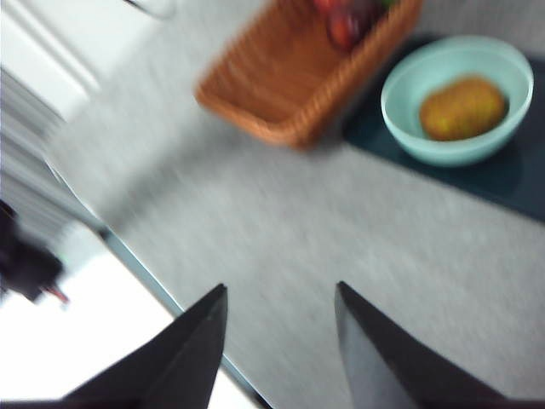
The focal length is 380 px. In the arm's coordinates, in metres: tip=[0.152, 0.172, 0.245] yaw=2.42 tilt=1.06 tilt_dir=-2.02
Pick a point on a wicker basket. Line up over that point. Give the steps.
Wicker basket: pixel (281, 81)
Going straight down, the gripper lands at: (408, 404)
Error right in the picture ≈ -0.086 m
Error up in the picture ≈ 0.387 m
Picture right, in the arm's axes = (cos(yaw), sin(yaw)) = (cos(2.42), sin(2.42)) = (-0.751, 0.661)
Picture up, in the arm's axes = (-sin(yaw), cos(yaw)) = (-0.661, -0.751)
Move = error right × picture right + error up × picture up = -0.086 × (-0.751, 0.661) + 0.387 × (-0.661, -0.751) = (-0.191, -0.347) m
Goal = tip + move = (0.152, 0.172) + (-0.191, -0.347) = (-0.039, -0.175) m
Distance to move = √((-0.191)² + (-0.347)²) = 0.396 m
Lined up to begin with (within 0.02 m)? 0.396 ≥ 0.02, so no
